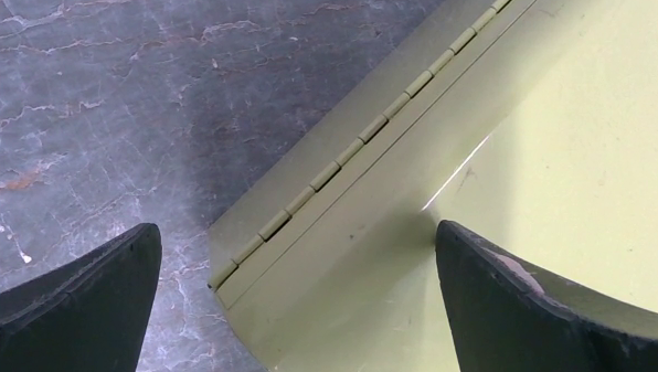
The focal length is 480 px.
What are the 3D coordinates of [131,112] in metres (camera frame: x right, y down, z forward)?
(-0.133, -0.050, 0.313)

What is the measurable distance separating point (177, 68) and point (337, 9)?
0.124 metres

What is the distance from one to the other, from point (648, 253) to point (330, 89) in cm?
22.1

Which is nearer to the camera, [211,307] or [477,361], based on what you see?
[477,361]

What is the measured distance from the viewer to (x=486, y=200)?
0.160m

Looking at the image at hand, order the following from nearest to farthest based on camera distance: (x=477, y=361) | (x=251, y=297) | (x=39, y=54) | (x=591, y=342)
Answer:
(x=591, y=342)
(x=477, y=361)
(x=251, y=297)
(x=39, y=54)

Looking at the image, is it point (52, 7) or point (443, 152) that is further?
point (52, 7)

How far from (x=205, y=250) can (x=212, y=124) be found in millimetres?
88

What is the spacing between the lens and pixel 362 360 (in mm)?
151

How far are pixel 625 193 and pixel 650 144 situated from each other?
21mm

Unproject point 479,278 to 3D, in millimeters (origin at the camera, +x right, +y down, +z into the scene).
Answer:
(35, 22, 115)

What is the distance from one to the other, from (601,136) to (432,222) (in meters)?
0.073

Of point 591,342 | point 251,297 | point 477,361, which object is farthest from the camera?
point 251,297

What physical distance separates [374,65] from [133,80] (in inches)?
6.81

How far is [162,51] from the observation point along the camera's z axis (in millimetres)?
316

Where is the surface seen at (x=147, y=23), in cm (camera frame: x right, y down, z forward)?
(-12.3, -11.0, 31.3)

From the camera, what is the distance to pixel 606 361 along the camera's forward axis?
0.230 feet

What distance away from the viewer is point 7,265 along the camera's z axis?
29.6 cm

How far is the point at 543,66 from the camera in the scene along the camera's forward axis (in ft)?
0.532

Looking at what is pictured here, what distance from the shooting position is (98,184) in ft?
1.014

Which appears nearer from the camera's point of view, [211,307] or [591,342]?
[591,342]

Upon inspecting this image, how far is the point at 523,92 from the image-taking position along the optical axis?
6.31 inches

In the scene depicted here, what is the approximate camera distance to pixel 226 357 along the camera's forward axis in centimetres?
33.5
